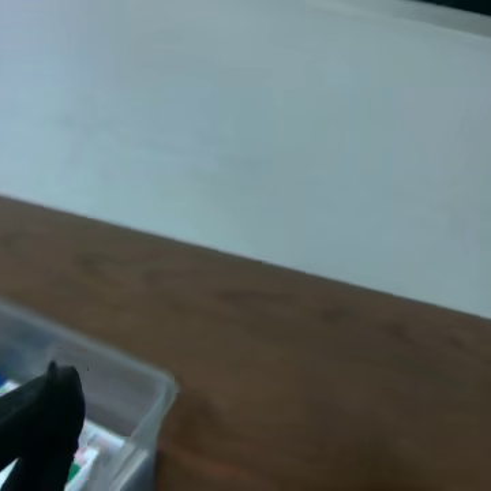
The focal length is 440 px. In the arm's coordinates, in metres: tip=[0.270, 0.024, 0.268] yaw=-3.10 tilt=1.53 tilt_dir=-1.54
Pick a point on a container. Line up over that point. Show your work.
Container: at (15, 341)
Spot straight below the gripper: below the picture
Gap right in the picture ≈ -0.213 m
Gap up in the picture ≈ 0.219 m
Picture right, in the arm's axes = (cos(yaw), sin(yaw)) = (cos(-3.10), sin(-3.10)) = (-0.999, -0.042)
Picture up, in the arm's axes = (-sin(yaw), cos(yaw)) = (0.042, -0.999)
Move = gap right · picture right + gap up · picture up = -0.213 · (-0.999, -0.042) + 0.219 · (0.042, -0.999) = (0.222, -0.210) m
Goal = tip + move = (0.270, 0.024) + (0.222, -0.210) = (0.492, -0.186) m
Length of the move = √(0.222² + (-0.210)²) = 0.306 m
Lined up to begin with (within 0.02 m)? 0.306 ≥ 0.02, so no
